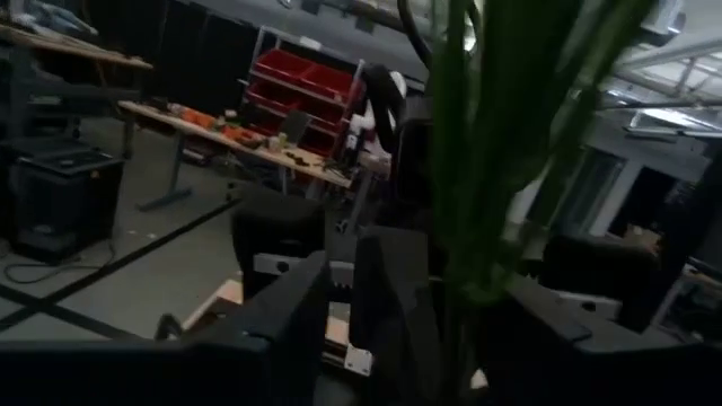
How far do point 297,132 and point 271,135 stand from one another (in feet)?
1.23

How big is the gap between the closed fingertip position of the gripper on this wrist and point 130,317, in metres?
2.22

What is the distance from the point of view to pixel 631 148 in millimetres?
5101

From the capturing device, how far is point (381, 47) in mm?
4790

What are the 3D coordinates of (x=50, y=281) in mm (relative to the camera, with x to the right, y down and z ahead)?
(-1677, 402, 1935)

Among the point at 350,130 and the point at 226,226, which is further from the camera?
the point at 226,226

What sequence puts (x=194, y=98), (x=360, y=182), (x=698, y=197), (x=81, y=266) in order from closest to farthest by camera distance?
(x=698, y=197) → (x=81, y=266) → (x=360, y=182) → (x=194, y=98)

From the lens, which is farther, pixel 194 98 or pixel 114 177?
pixel 194 98

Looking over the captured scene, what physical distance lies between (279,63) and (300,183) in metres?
1.65

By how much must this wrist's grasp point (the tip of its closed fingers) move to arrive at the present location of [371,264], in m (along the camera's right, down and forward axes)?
(-0.007, 0.005, 0.042)

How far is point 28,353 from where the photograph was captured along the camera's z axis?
3.5cm

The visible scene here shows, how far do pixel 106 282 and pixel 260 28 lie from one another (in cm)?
358.7

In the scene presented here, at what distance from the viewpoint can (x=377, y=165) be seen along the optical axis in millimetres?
2737

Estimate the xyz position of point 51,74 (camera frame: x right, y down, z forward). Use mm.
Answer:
(-2674, -1126, 3099)

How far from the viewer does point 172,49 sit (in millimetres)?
4370

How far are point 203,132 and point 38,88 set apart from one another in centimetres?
142.6

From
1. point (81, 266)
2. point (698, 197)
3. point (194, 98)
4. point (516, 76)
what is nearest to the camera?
point (516, 76)

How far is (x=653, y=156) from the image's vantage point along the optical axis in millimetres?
5037

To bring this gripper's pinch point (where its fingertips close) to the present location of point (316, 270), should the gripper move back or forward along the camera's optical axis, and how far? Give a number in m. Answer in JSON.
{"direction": "back", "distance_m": 0.020}

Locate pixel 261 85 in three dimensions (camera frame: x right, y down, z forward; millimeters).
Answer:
(-1228, -1457, 4377)

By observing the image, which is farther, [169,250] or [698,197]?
[169,250]

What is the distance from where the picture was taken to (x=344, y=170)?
10.136ft

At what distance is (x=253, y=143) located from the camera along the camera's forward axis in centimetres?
289.9

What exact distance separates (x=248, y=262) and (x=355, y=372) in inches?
24.42

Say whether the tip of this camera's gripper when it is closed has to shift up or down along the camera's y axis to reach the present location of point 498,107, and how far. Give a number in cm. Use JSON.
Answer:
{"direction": "up", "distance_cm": 3.6}

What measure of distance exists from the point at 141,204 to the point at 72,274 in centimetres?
112.7

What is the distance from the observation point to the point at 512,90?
60 mm
